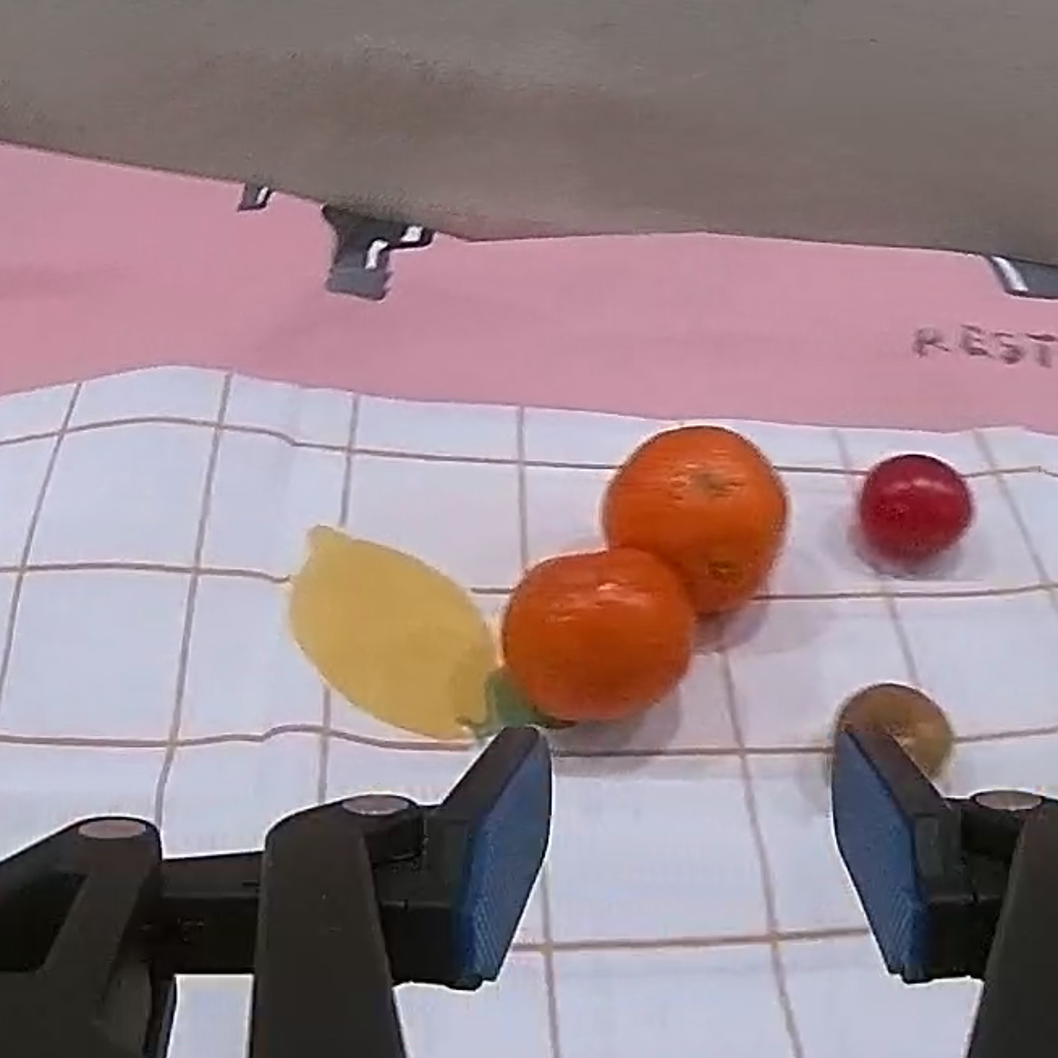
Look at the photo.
Prompt: Scanning the image column by column from right to left, which do you reach first, the small red fruit near (911,499) or the large orange fruit near (696,499)?
A: the small red fruit
B: the large orange fruit
Response: A

Prompt: If the two vertical halves of the frame changed places, would the large orange fruit near (696,499) be found to the left of the centre line?
A: no
B: yes
Response: B

Prompt: From the point of view of a person staring straight into this camera, is the small red fruit near (911,499) toward their right or left?
A: left
B: right
Response: A

